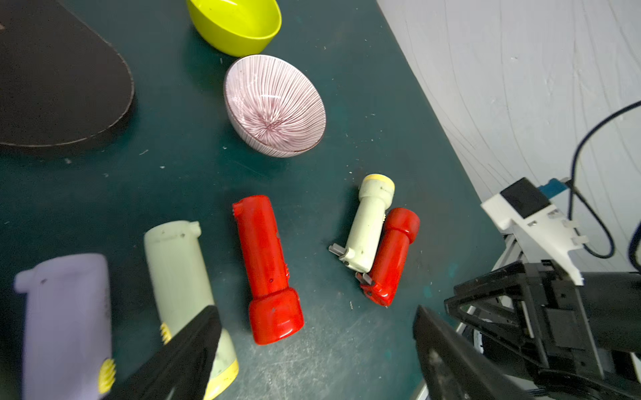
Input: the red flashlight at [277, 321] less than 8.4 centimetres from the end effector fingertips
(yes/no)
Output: no
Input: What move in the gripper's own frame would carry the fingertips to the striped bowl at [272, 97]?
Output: 5.5 centimetres left, 6.1 centimetres up, 23.7 centimetres forward
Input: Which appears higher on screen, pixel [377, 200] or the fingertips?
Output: pixel [377, 200]
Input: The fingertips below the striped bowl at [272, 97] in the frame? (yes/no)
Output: yes
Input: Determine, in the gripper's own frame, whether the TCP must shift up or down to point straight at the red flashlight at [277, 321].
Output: down
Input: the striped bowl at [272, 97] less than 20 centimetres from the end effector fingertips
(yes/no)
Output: no
